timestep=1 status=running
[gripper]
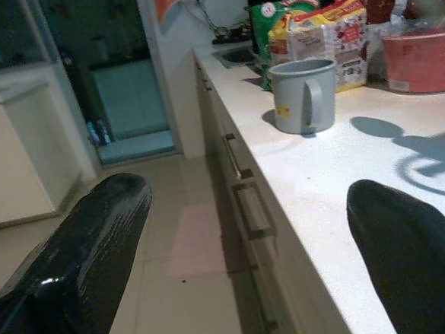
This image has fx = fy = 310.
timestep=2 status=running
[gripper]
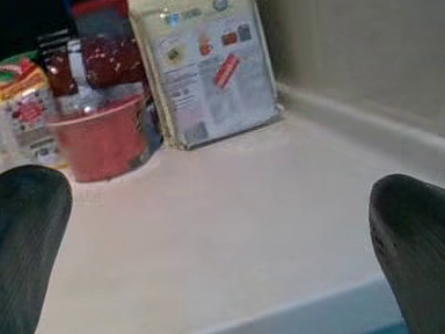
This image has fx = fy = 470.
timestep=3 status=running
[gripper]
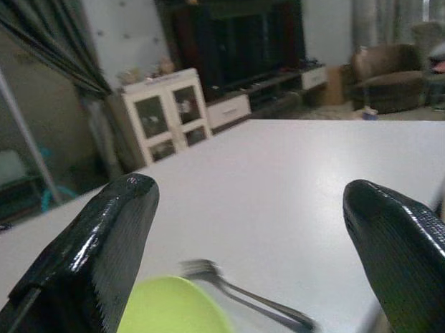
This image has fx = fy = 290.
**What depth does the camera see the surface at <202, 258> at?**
Approximately 392 mm

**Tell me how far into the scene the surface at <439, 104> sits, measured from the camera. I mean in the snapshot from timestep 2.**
Approximately 344 mm

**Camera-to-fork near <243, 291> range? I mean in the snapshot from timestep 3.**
Approximately 325 mm

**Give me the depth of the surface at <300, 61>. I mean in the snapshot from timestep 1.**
Approximately 422 mm

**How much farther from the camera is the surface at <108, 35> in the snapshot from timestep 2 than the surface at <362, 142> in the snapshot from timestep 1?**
290 mm

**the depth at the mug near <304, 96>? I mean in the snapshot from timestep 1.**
Approximately 367 mm

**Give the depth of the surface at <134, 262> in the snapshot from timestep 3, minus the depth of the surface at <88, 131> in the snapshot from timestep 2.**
-445 mm

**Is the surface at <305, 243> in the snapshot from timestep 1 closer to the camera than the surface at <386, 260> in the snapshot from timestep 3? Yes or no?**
No

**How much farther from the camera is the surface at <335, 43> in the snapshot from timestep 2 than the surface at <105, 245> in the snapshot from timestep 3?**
404 mm

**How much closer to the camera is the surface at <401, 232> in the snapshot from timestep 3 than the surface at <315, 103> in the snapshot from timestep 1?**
297 mm

